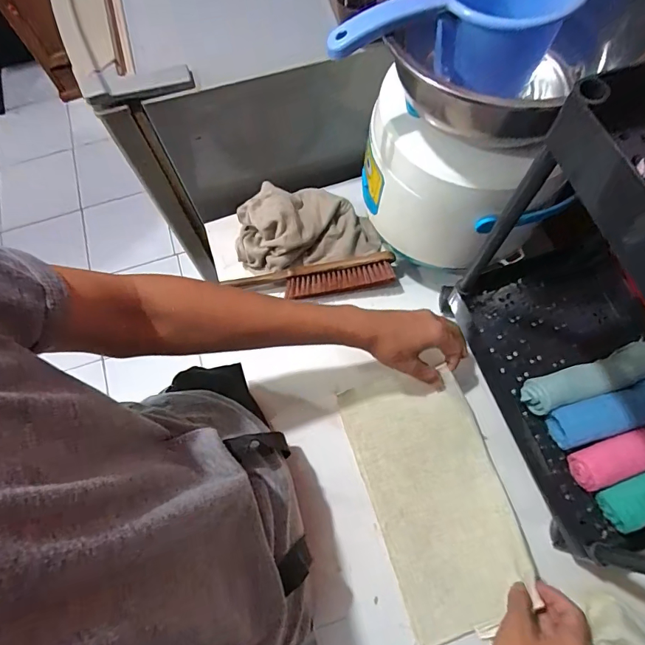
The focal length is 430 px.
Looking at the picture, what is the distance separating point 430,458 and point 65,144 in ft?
6.694

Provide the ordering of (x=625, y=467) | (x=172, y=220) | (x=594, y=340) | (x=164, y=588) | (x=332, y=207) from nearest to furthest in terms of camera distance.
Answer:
(x=164, y=588), (x=625, y=467), (x=594, y=340), (x=332, y=207), (x=172, y=220)

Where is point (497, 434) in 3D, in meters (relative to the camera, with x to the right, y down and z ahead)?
(0.223, 0.143, 0.551)

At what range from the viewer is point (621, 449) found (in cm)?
45.5

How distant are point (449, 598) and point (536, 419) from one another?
8.64 inches

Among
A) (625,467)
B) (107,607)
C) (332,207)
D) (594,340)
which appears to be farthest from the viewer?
(332,207)

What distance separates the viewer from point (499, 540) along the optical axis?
0.467 meters

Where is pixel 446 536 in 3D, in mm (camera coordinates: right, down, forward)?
(141, 242, 486)

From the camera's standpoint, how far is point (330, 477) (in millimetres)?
522

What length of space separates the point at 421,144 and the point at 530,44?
0.391 ft

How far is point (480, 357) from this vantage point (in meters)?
0.530

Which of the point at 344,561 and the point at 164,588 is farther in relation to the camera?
the point at 344,561

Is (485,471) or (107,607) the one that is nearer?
(107,607)

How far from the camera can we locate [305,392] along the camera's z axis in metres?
0.557

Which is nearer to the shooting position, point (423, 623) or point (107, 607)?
point (107, 607)

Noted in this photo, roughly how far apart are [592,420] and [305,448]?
1.067 ft

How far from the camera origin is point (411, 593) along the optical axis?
1.532ft

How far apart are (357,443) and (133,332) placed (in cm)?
29.9

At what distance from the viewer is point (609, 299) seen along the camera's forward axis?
536mm

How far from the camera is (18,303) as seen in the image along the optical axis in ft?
0.811

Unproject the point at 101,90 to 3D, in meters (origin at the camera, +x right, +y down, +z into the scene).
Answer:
(-0.236, -0.248, 0.464)

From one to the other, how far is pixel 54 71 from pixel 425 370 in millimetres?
1975

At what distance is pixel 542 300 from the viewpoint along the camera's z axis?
55.1 centimetres
